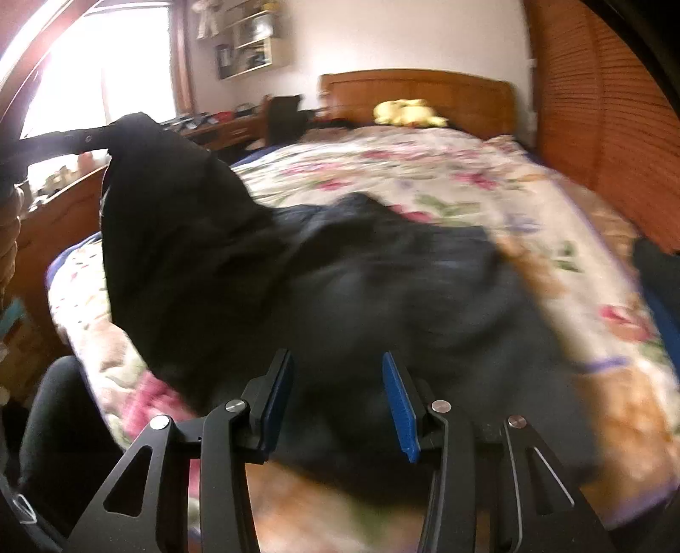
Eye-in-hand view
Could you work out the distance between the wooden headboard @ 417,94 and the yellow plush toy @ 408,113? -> 0.9 ft
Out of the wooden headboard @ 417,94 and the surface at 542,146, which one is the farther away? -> The wooden headboard @ 417,94
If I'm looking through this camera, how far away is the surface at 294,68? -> 5.0 ft
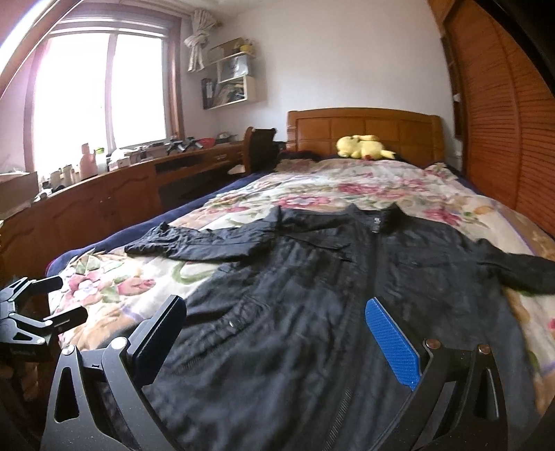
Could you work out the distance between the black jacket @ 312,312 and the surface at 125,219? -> 4.0 ft
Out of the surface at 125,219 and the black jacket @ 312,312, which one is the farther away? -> The surface at 125,219
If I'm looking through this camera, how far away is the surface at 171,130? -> 5.5 ft
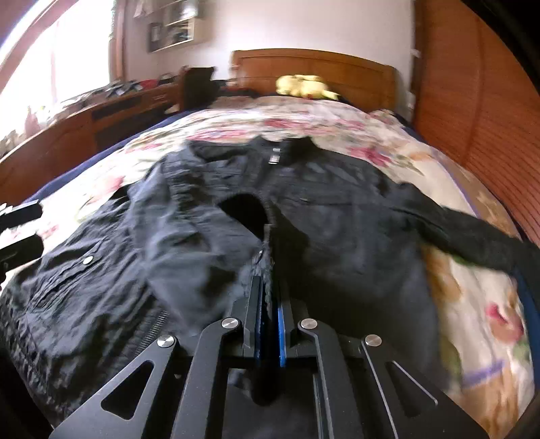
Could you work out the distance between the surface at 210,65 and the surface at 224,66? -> 0.5 ft
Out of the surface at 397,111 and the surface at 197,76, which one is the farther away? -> The surface at 397,111
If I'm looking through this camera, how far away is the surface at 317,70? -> 4.4 ft
